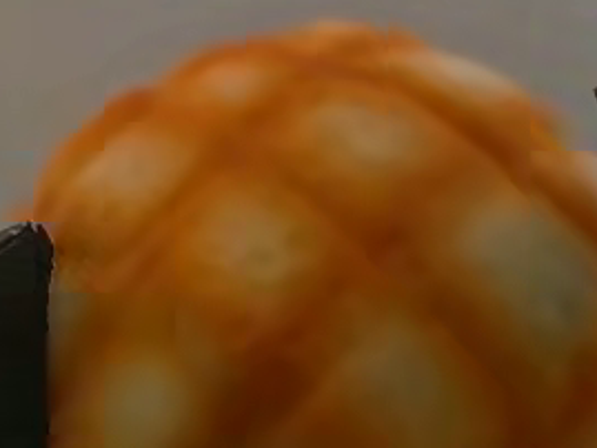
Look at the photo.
Question: Work out how far the snack near column 336, row 316 is from the spot at pixel column 94, row 280. Roughly is fine.
Answer: 0.03 meters

Question: Find the distance between the spot at pixel column 447, row 180 and the camera. Roughly is fine.
Answer: 0.09 meters

Question: Measure the straight-line distance from the spot at pixel column 447, row 180 to the spot at pixel column 527, row 240. Roughly is fine.
Answer: 0.01 meters

Question: What's the length of the vector from the spot at pixel column 309, row 207 to the spot at pixel column 571, row 171? Roughly is fine.
Answer: 0.03 meters

Question: Estimate depth: the snack near column 336, row 316. Roughly is fine.
Answer: 0.09 meters

Question: From the camera, how far is the spot at pixel column 247, row 189? Roughly is fine.
Answer: 0.09 meters

